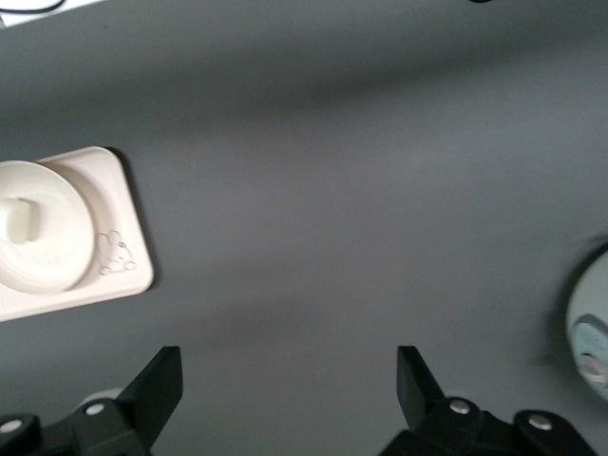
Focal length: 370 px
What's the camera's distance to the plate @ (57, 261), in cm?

56.2 cm.

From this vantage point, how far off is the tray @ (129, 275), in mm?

558 mm.

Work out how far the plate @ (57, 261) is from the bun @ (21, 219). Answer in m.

0.078 m.

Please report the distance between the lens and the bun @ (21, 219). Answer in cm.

53.5 cm.

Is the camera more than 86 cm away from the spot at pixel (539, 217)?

No.

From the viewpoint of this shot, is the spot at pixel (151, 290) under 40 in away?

Yes.

